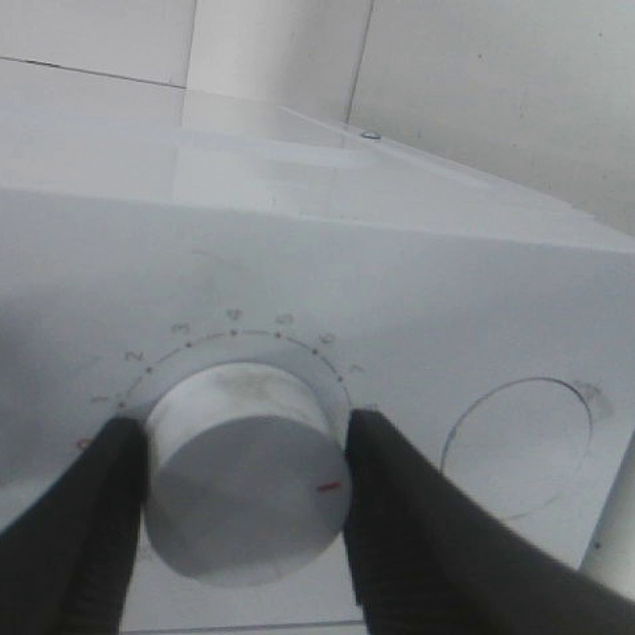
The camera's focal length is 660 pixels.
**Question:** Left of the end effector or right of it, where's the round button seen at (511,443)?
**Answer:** Right.

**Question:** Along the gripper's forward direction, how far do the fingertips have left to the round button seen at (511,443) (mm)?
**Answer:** It's 13 mm.

